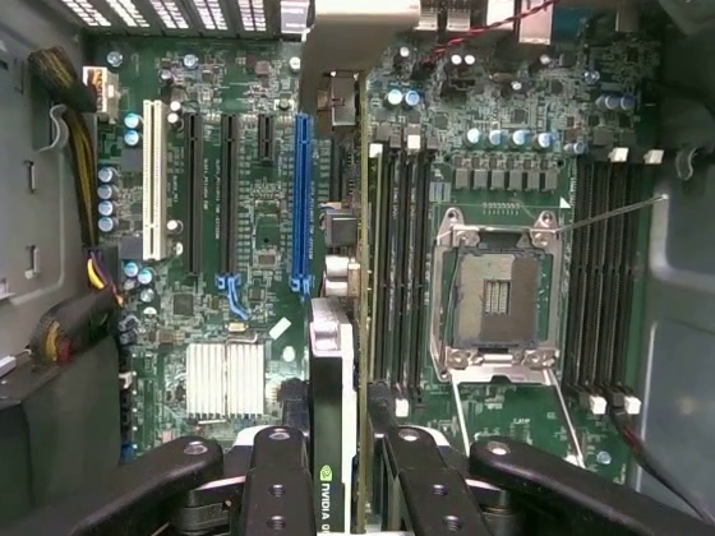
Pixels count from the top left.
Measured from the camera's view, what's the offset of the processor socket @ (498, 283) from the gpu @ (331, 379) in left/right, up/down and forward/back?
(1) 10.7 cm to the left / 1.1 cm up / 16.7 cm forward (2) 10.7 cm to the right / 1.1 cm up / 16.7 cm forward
2

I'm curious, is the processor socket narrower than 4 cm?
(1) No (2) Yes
1

